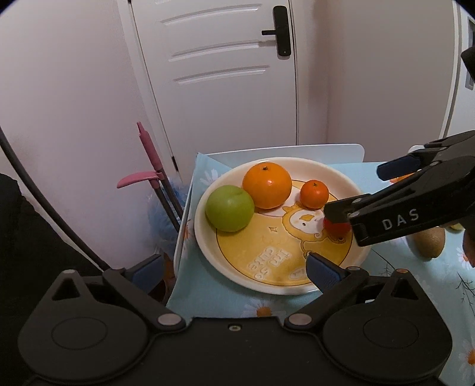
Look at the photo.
From this photo, how wide is the small green fruit at (230, 205)?
Answer: 5.2 centimeters
Estimate depth: the small green fruit at (230, 205).
Answer: 23.1 centimeters
how far apart the small green fruit at (230, 205) and the plate at (263, 257)
Answer: 6.6 centimeters
